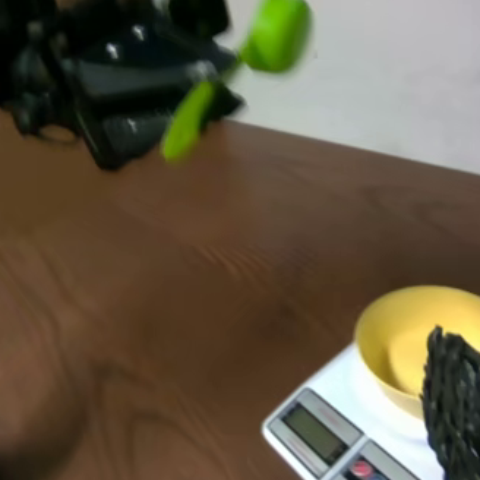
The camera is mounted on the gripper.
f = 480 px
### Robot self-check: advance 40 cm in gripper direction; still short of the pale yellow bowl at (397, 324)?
No.

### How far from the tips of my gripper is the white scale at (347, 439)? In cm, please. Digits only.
37.2

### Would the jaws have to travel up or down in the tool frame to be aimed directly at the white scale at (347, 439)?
down

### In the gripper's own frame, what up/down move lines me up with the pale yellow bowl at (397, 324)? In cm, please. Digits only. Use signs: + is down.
19.0

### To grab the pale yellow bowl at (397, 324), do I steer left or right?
right

